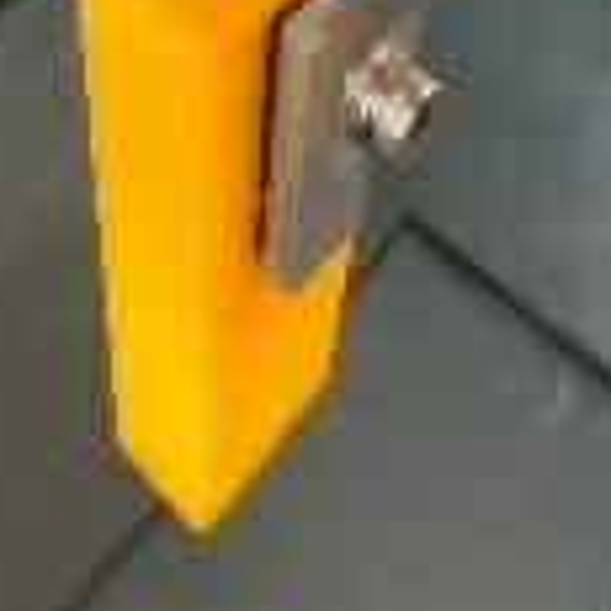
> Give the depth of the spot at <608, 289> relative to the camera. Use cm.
52.9
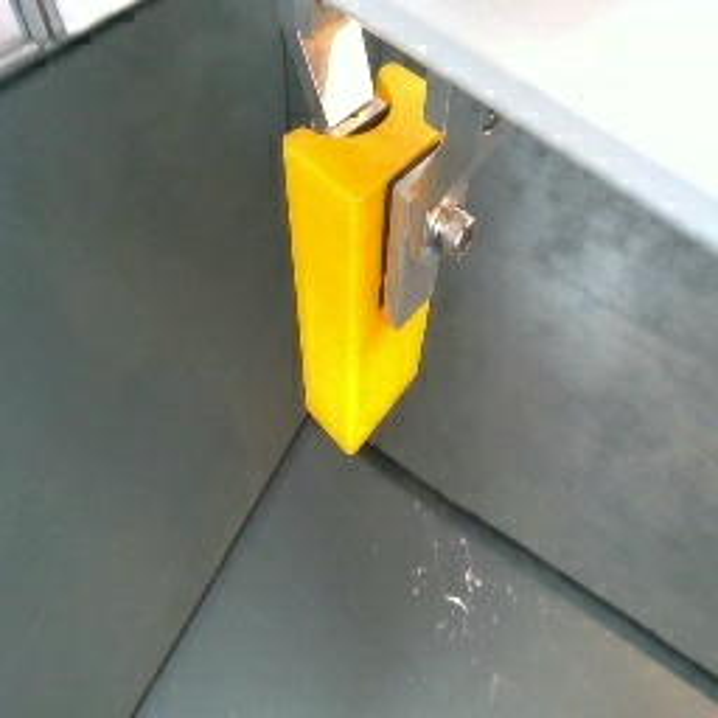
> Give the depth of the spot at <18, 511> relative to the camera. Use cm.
19.8
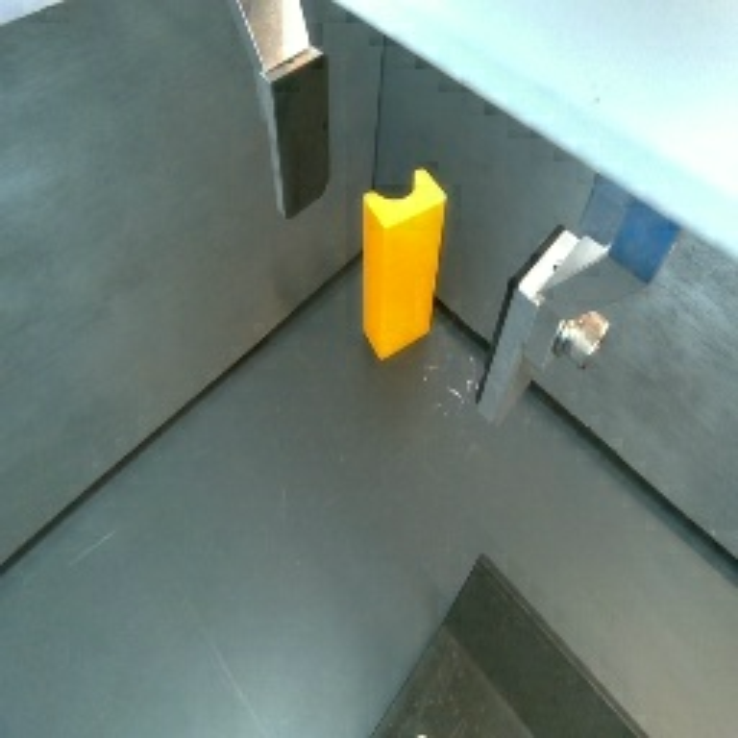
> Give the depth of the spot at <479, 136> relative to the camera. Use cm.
36.2
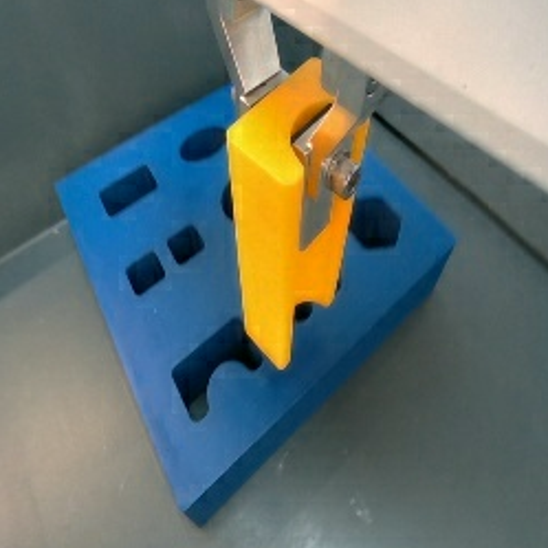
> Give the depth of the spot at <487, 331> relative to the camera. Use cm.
27.5
